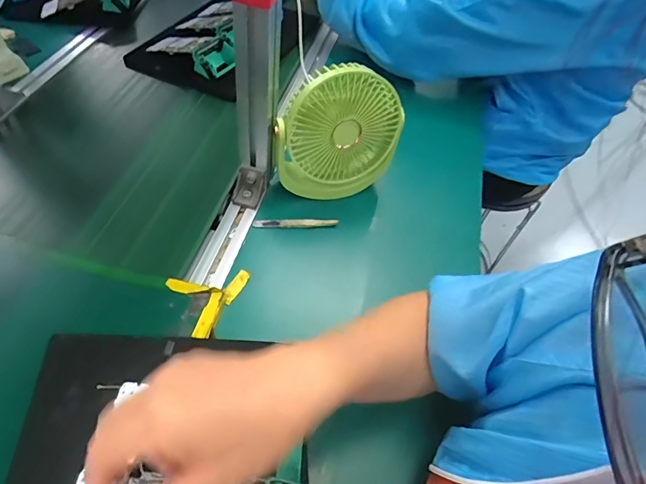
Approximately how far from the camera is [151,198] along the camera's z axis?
1.961ft

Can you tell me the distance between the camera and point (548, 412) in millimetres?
265

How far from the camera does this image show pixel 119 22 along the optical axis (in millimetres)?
843

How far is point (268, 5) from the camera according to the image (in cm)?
39.5

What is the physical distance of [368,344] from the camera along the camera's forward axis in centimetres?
31.1

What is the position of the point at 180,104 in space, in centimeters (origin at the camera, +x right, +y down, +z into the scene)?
(-26.4, -25.3, 75.5)

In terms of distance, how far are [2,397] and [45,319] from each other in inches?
4.74

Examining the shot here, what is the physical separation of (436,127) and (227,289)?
1.957 feet

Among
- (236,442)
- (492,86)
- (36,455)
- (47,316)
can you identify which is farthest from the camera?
(492,86)

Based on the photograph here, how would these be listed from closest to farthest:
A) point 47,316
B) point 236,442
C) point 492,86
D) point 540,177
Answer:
point 236,442 → point 47,316 → point 492,86 → point 540,177

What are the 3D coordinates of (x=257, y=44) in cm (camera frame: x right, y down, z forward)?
(-6.9, -20.5, 43.4)

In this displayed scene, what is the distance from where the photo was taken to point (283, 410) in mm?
239

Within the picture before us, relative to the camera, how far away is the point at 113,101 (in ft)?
2.569

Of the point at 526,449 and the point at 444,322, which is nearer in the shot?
the point at 526,449

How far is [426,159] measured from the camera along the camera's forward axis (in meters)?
0.952

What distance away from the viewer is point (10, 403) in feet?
1.780

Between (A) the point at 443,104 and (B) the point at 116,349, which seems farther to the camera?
(A) the point at 443,104

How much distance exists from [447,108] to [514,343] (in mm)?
640

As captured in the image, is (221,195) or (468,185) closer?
(221,195)

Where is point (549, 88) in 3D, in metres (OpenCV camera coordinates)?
(0.397, -0.272, 0.791)

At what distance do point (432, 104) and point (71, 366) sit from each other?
0.743 metres

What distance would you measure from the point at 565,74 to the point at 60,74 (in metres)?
0.894

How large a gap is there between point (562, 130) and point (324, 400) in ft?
2.735
